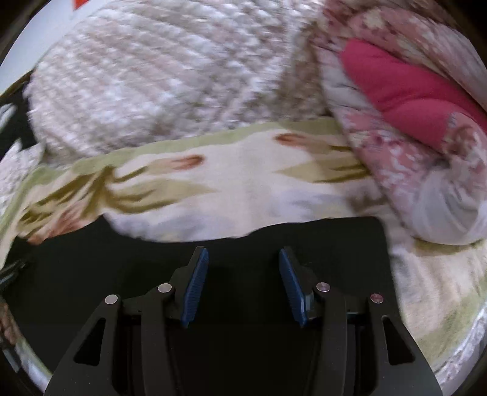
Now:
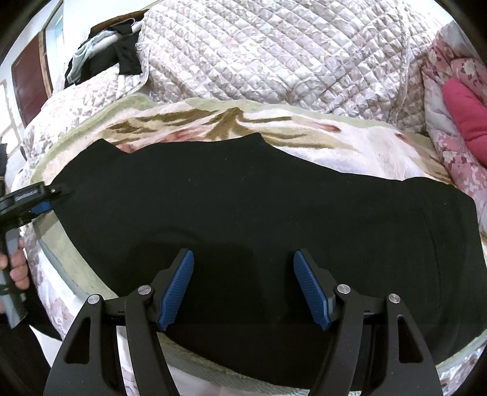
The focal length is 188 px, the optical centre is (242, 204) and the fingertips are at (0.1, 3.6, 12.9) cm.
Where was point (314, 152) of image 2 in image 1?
[156, 215]
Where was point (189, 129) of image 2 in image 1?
[69, 211]
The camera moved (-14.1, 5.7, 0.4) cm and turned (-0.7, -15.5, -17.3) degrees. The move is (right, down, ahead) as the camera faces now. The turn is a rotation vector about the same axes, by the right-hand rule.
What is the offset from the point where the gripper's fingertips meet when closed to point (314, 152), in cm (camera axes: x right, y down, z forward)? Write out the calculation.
Same point in image 1: (156, 215)
Lens distortion: too large to triangulate
Estimated depth ≈ 23.1 cm
Right of the camera ≈ 9.6 cm
Down from the camera ≈ -7.0 cm
Offset = (right, down, depth) - fingertips = (9.6, -7.0, 23.1) - (0.1, 3.6, 12.9) = (9.5, -10.6, 10.2) cm
Is that point where the fingertips would close? no
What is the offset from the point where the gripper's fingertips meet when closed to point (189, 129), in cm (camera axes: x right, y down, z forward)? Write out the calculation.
Same point in image 1: (69, 211)
Lens distortion: too large to triangulate
Estimated depth ≈ 30.8 cm
Right of the camera ≈ -9.5 cm
Down from the camera ≈ -13.3 cm
Offset = (right, down, depth) - fingertips = (-9.5, -13.3, 30.8) - (0.1, 3.6, 12.9) = (-9.6, -16.9, 17.9) cm
Is that point where the fingertips would close? no
